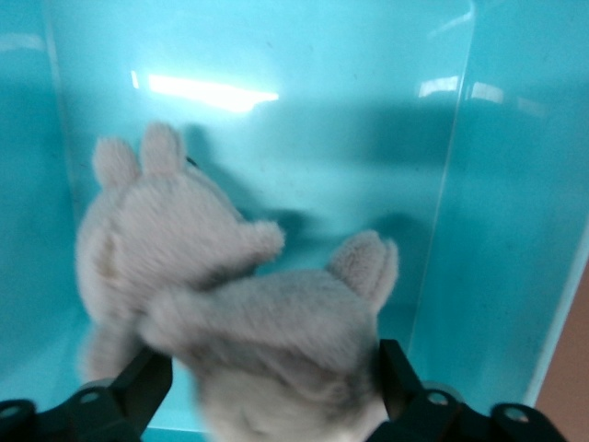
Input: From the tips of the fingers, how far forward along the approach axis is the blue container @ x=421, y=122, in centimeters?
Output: 4.2
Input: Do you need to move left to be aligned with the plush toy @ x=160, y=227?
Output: yes
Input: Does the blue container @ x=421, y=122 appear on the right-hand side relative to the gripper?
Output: yes
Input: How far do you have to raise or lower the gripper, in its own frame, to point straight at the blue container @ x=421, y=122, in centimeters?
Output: up: 11.6
